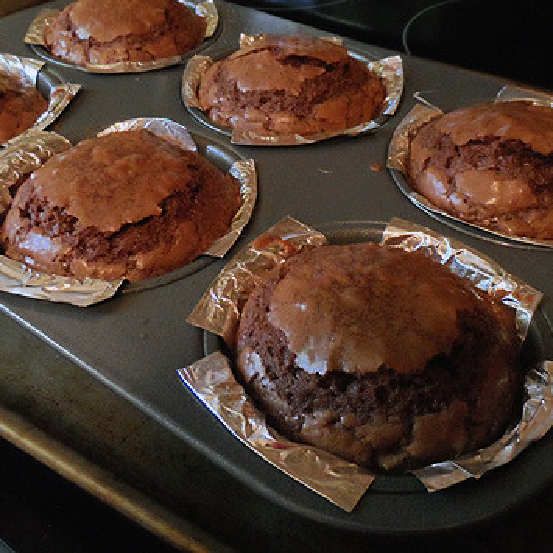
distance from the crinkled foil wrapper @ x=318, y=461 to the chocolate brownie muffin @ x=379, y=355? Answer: roughly 3.6 centimetres
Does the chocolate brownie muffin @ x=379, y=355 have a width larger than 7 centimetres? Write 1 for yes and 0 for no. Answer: 1
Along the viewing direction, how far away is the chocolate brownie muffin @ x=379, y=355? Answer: Estimated at 26.8 centimetres.
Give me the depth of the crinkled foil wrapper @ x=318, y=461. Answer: Its depth is about 25.3 centimetres.
